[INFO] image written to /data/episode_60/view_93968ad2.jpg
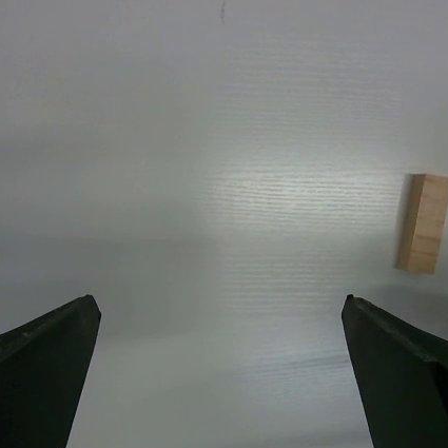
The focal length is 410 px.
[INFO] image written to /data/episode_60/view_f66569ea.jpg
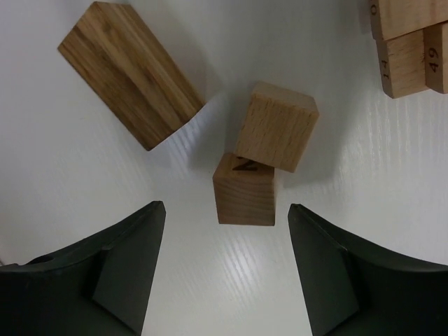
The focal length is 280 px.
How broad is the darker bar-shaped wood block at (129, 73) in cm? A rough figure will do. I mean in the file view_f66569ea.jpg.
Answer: 4
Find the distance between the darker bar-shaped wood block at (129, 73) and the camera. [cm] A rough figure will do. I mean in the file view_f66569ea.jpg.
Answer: 12
